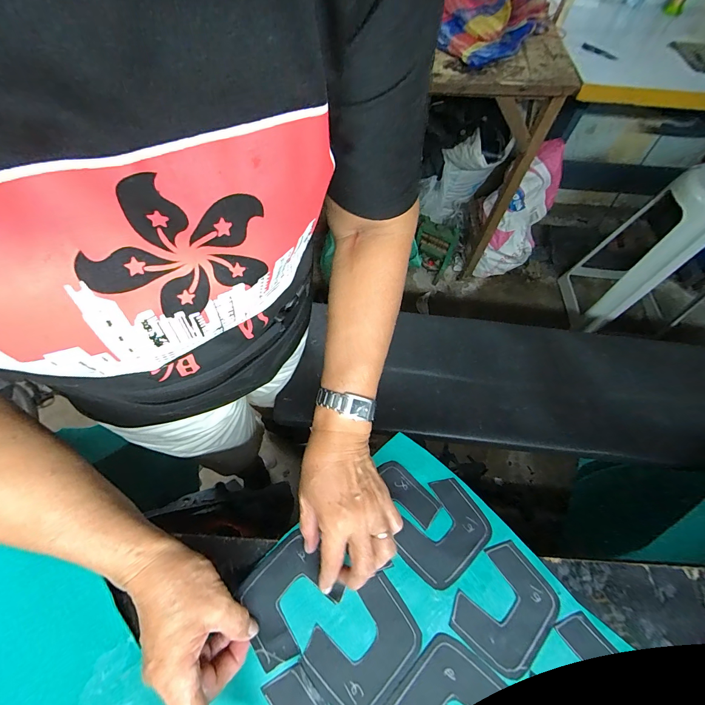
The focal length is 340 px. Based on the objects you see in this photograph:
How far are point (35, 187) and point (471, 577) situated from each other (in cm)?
42.4

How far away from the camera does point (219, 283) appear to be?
0.640 feet

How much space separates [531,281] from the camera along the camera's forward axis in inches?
59.15

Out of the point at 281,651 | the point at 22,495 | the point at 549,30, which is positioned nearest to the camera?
the point at 22,495

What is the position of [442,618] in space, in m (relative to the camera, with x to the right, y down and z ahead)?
(0.084, 0.249, 0.318)

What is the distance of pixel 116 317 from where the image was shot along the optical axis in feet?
0.564

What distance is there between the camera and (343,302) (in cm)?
32.3

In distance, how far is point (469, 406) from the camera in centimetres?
66.0

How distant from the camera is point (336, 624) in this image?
31.4cm

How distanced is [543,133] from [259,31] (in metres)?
1.253

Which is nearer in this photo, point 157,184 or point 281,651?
point 157,184

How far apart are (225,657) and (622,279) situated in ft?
5.812

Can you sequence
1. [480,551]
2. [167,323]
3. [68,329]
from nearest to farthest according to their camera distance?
[68,329]
[167,323]
[480,551]

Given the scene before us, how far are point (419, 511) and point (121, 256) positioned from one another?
351 mm

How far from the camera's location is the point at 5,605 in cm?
31.2

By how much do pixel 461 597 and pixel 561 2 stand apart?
1641 millimetres

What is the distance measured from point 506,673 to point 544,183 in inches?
61.12

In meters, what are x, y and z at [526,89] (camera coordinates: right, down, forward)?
(0.448, -0.677, 0.873)

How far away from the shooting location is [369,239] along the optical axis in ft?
1.010

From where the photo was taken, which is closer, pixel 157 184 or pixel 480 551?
pixel 157 184

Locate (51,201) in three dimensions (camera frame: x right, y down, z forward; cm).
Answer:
(-12.1, -6.0, 13.6)

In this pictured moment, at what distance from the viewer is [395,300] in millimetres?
325

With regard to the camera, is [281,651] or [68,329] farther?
[281,651]
